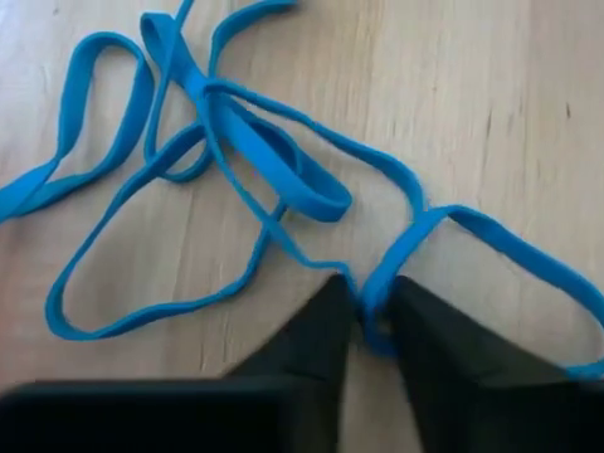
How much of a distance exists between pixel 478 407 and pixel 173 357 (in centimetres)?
7.8

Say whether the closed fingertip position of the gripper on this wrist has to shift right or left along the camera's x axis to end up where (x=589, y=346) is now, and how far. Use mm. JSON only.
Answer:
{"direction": "right", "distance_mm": 55}

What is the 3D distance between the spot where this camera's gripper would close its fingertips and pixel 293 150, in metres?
0.044

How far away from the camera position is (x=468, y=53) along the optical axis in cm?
11.7

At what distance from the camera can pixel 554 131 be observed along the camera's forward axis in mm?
111

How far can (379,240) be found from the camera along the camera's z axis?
108 millimetres

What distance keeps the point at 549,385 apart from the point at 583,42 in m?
0.120

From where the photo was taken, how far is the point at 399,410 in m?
0.101

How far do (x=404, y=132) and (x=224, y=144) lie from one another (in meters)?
0.050

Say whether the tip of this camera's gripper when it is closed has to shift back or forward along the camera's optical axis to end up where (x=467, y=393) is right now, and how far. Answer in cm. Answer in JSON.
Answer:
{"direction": "back", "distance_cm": 5.0}

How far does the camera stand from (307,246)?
11.0 centimetres

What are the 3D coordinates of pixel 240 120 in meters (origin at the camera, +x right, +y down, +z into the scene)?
(-0.016, -0.028, 0.109)

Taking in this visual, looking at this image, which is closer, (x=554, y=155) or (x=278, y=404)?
(x=278, y=404)

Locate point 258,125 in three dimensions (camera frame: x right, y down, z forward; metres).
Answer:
(-0.011, -0.027, 0.110)

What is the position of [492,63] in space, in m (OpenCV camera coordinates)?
(0.056, -0.048, 0.116)

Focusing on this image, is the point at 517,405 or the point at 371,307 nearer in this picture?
the point at 517,405

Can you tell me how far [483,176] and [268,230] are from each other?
0.061 m

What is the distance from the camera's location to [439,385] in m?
0.068

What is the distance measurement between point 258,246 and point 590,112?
0.336 feet

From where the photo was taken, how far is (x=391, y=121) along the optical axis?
0.376 ft

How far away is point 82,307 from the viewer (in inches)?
4.37

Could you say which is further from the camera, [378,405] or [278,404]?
[378,405]

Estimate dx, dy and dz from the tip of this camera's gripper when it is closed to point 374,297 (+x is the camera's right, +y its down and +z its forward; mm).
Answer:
(-1, 1, -4)

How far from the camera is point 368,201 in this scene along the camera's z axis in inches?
4.35
